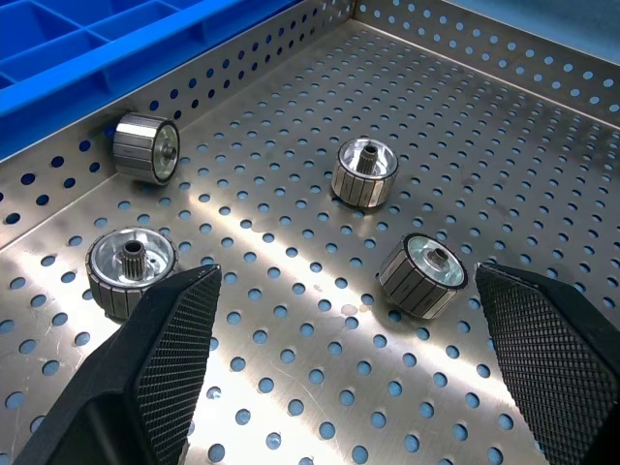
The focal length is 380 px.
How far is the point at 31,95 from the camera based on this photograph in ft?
0.582

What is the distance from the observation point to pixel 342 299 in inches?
7.99

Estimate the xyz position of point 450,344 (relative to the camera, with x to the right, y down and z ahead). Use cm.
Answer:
(7.4, 5.7, 19.4)

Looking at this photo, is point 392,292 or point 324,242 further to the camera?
point 324,242

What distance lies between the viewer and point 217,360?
17.6 centimetres

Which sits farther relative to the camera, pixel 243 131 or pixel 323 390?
pixel 243 131

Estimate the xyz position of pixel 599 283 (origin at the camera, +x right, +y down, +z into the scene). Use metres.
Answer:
(0.173, 0.030, 0.223)

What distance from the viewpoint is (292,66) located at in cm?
32.9

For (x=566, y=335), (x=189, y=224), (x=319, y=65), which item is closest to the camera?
(x=566, y=335)

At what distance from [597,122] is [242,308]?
34.2 centimetres

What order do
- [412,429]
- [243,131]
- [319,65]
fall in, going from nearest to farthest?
[412,429], [243,131], [319,65]

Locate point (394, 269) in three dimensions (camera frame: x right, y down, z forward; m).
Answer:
(0.044, 0.018, 0.189)

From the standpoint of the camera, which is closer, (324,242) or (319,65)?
(324,242)

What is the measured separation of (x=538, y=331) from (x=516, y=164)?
9.57 inches

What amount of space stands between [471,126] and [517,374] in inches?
10.43

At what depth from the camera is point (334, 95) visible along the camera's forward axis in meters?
0.309

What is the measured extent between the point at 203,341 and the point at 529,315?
0.071 m

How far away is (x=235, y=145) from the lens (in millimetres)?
266

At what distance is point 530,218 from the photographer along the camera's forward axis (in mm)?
249

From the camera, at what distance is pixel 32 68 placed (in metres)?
0.232

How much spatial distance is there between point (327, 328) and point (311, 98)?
0.191m

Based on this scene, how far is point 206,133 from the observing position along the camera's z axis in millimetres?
268

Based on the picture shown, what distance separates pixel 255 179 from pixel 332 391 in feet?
0.452
